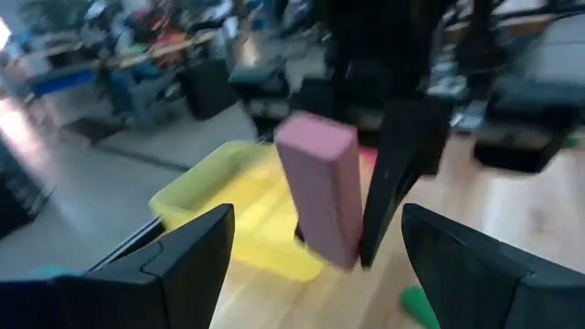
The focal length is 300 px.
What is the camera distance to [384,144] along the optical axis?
14.6 centimetres

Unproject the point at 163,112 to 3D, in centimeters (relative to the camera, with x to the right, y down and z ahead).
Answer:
(-178.5, -73.9, 400.7)

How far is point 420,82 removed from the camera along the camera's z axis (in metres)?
0.159

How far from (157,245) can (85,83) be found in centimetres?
477.6

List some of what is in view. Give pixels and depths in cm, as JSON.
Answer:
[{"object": "pink block", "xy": [318, 186], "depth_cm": 10.6}]

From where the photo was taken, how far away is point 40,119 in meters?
4.028

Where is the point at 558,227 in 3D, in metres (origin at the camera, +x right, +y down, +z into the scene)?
(0.302, 0.068, 0.335)

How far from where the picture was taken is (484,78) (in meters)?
0.544

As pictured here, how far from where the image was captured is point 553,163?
429 millimetres

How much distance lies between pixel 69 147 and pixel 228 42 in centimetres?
252.5

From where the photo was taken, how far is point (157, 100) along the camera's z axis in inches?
146.70

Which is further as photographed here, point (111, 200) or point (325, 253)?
point (111, 200)

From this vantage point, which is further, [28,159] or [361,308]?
[28,159]

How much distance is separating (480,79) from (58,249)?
8.452ft

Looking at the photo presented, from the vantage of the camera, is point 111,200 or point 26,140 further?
point 26,140

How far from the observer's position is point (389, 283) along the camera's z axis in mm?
314

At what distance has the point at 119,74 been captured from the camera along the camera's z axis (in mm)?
3194

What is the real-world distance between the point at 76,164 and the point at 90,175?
49.6cm
